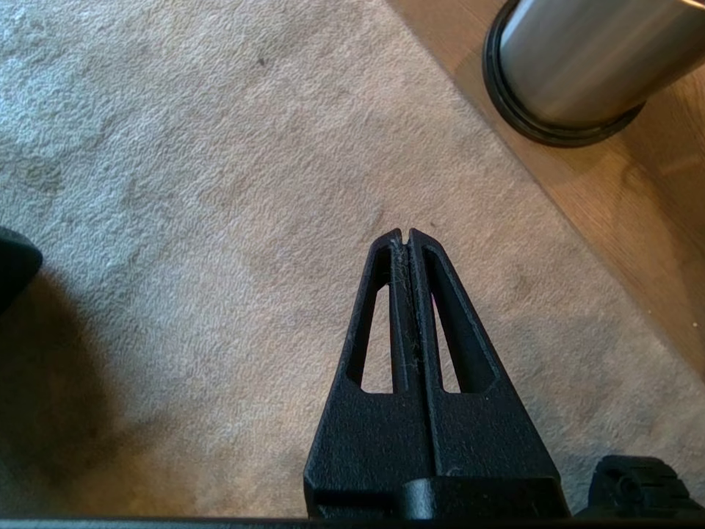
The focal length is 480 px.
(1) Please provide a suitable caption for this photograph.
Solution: A black gripper is poised above a pale floor covering, with a metallic cylinder nearby.
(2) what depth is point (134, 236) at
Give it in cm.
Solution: Maybe 64.7 centimetres.
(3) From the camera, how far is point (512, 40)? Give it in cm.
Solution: About 58.3 centimetres from the camera.
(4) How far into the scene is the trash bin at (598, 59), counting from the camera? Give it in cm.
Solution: 46.6 centimetres.
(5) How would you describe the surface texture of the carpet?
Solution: The carpet has a soft, short-piled texture with a slightly mottled appearance.
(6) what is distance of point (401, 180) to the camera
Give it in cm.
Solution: 64.8 centimetres.
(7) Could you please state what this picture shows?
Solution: The picture shows a downward view of a closed black gripper over a beige carpet, with a silver cylindrical object with a black base standing on a wood-look surface at the upper right.
